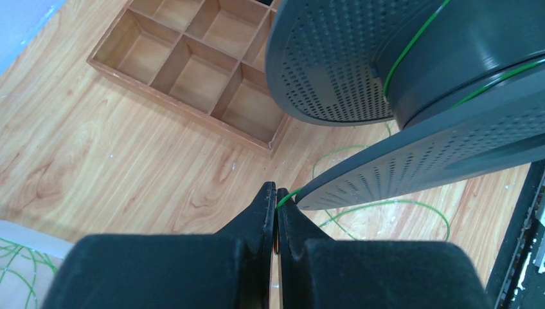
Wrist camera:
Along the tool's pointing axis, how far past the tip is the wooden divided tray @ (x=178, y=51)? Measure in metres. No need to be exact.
Still 0.26 m.

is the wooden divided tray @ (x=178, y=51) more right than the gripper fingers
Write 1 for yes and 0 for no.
0

